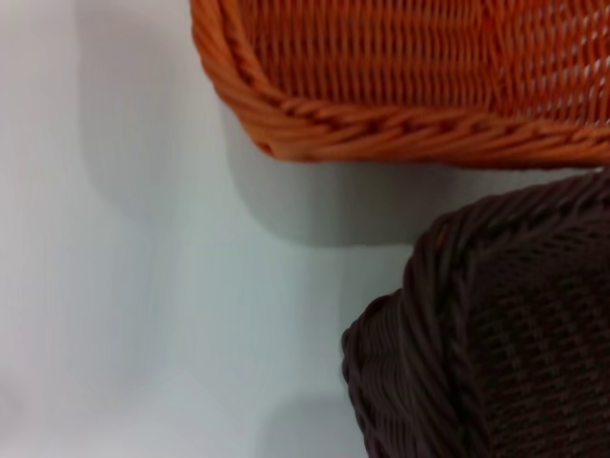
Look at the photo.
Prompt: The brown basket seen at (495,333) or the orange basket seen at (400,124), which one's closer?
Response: The orange basket, by the look of it.

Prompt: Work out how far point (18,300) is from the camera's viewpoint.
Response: Point (18,300) sits about 8.7 in away.

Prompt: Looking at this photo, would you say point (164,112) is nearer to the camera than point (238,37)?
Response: nope

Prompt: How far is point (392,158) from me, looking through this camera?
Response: The camera is 7.0 in from point (392,158).

